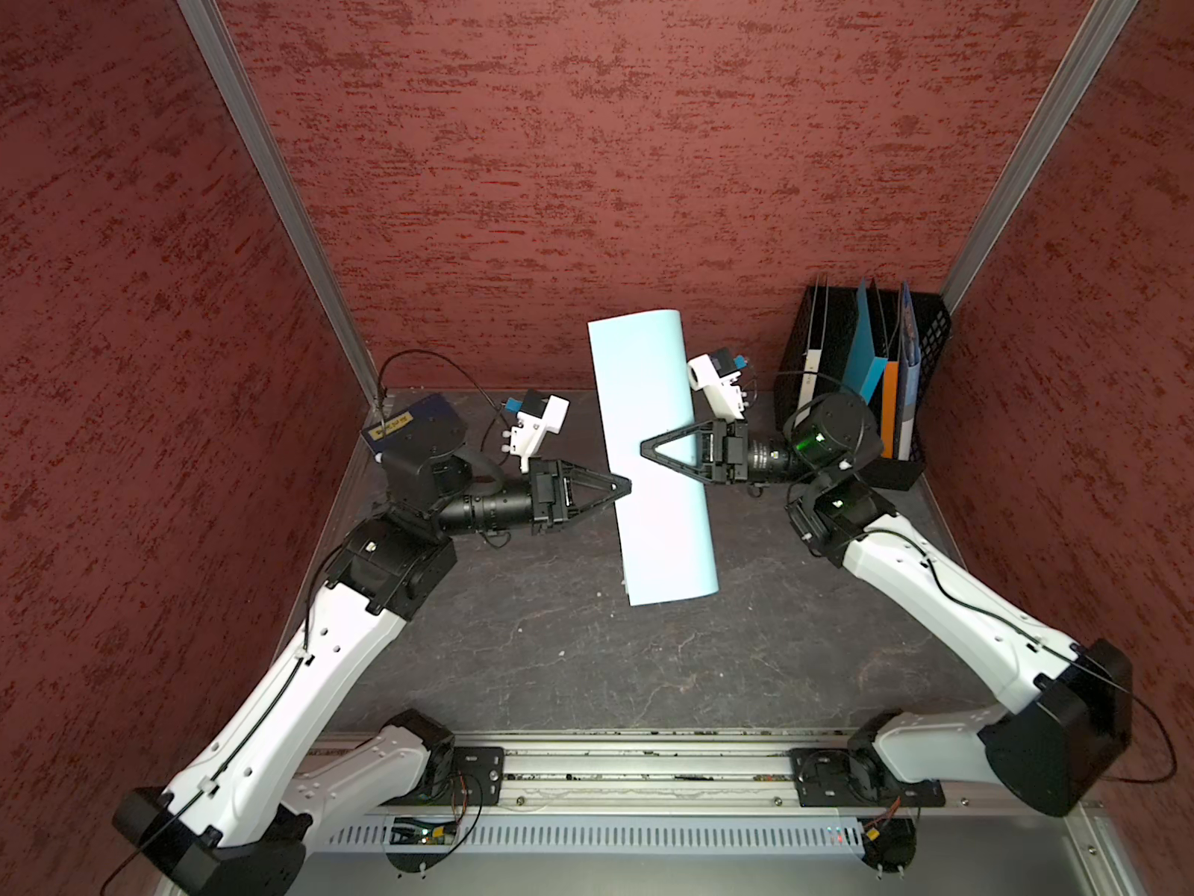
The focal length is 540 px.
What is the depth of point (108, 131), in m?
0.601
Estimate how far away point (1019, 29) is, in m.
0.740
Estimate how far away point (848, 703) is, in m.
0.825
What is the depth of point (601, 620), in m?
0.898
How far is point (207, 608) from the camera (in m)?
0.747
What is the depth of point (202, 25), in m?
0.716
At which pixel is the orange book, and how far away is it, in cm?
(889, 411), 93.7 cm
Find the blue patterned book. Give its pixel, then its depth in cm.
(908, 364), 86.7 cm
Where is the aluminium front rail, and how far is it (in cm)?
(558, 796), 74.3 cm
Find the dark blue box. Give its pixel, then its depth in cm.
(427, 432), 46.6 cm
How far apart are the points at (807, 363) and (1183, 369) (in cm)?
43.7
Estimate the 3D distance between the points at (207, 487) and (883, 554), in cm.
85.3
